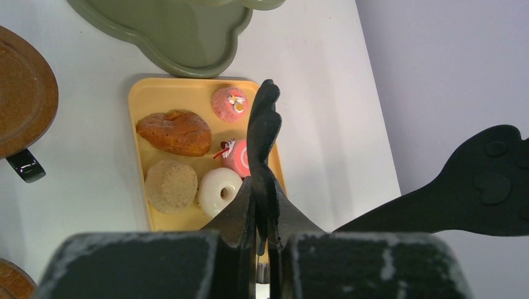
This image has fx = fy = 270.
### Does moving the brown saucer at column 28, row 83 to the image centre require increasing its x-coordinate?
yes

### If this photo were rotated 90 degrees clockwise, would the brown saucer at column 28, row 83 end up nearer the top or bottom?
top

